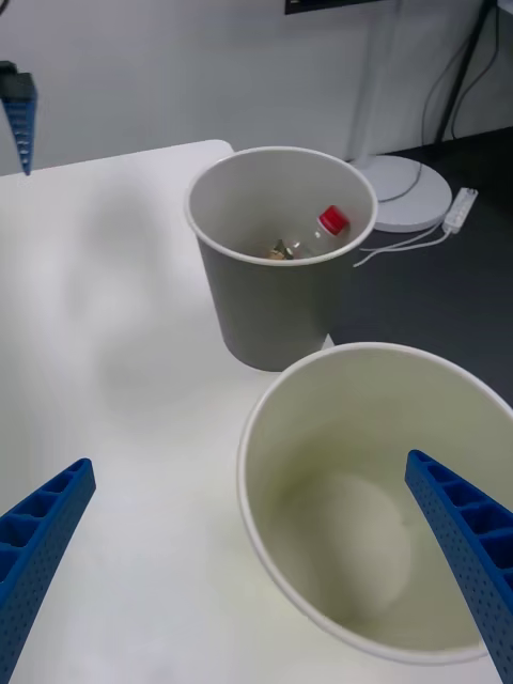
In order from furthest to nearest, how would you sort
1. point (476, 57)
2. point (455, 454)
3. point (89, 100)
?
point (476, 57)
point (89, 100)
point (455, 454)

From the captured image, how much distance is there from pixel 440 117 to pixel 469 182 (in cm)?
38.8

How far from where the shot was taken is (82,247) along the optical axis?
0.760 m

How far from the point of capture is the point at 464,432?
34.2 centimetres

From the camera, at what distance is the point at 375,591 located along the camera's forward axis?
434 mm

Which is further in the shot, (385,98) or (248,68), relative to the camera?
(385,98)

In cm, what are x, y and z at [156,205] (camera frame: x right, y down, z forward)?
(-19.0, -27.7, 83.3)

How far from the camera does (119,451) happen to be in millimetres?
530

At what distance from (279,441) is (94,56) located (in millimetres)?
1672

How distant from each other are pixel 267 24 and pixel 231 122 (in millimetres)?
386

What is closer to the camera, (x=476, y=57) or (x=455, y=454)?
(x=455, y=454)

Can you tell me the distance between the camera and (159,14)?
57.03 inches

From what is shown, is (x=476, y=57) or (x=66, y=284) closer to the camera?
(x=66, y=284)

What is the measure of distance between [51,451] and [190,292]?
12.40 inches

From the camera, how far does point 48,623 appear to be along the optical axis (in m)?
0.419

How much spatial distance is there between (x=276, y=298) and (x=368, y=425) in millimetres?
160

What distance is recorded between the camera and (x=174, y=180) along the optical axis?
34.76 inches

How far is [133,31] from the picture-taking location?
57.47 inches

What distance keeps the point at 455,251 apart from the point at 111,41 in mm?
1592

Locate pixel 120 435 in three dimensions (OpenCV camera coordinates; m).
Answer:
(-0.171, 0.117, 0.543)

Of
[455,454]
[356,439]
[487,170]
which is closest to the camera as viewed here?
[455,454]

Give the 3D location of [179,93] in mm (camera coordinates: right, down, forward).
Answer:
(-294, -1011, 1671)

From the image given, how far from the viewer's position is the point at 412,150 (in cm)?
232.4
